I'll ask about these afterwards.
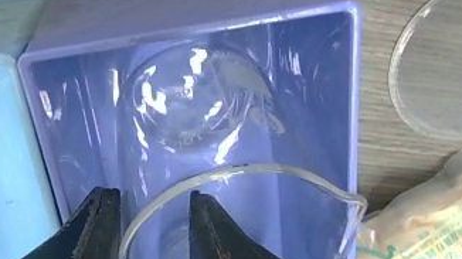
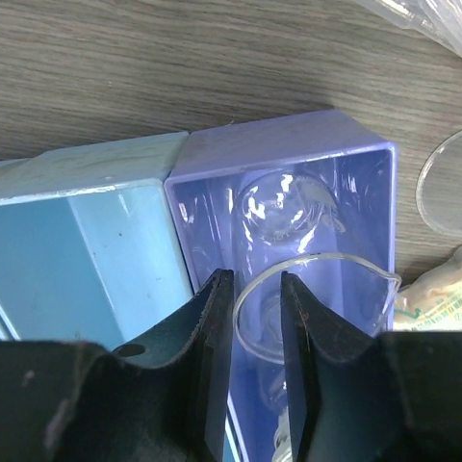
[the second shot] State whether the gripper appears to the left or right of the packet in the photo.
left
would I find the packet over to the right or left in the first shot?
right
